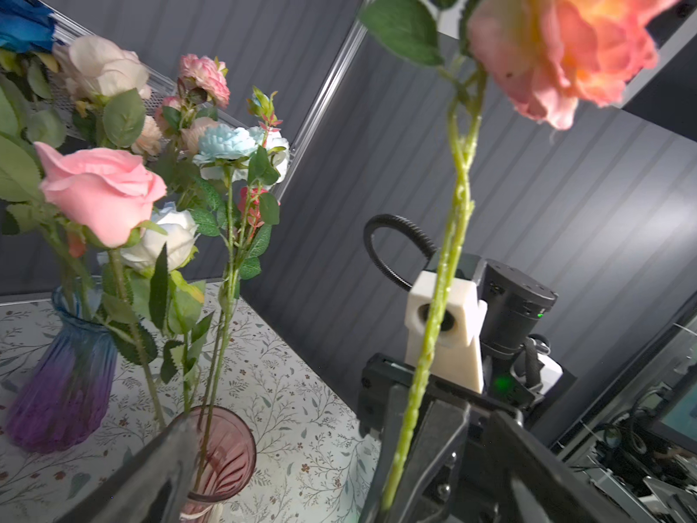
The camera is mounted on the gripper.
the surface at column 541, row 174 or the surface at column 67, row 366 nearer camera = The surface at column 67, row 366
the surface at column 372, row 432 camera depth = 22 cm
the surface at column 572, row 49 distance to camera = 10 cm
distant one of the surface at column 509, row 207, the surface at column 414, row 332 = The surface at column 509, row 207
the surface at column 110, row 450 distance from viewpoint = 43 cm
